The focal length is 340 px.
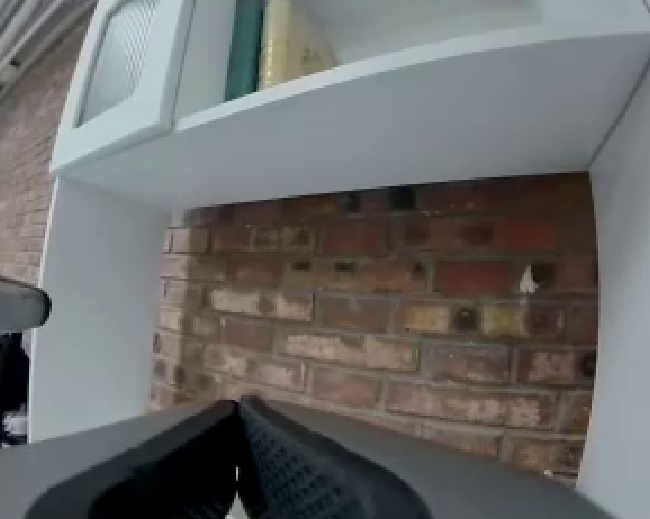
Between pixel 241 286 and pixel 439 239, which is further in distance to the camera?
pixel 241 286

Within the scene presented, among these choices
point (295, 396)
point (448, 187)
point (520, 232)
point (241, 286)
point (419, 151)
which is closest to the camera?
point (419, 151)

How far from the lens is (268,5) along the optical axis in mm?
405

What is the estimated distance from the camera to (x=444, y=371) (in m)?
0.499

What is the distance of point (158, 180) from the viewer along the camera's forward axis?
478 millimetres

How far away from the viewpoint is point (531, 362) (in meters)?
0.456

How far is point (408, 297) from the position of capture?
53.3 cm

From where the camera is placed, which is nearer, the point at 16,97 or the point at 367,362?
the point at 367,362

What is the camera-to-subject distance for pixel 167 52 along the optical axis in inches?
12.28

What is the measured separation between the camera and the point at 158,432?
0.078 m

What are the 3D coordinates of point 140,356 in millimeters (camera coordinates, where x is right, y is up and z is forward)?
(-360, -204, 606)

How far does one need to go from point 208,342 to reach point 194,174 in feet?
1.242

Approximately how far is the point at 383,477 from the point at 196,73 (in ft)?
1.376

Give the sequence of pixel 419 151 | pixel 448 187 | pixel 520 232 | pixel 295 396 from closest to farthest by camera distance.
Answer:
pixel 419 151, pixel 520 232, pixel 448 187, pixel 295 396

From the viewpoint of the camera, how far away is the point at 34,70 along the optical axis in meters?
1.568

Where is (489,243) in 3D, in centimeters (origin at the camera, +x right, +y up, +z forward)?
(24.0, 2.0, 49.7)

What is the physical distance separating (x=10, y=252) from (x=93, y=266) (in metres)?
1.363

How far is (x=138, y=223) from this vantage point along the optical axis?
593 mm

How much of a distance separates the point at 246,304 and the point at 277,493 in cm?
57.5

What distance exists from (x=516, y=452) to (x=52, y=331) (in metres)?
0.727

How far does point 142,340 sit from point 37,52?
2585 millimetres

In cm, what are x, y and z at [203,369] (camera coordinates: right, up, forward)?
(-24.5, -23.7, 66.8)

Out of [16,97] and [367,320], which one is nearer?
[367,320]
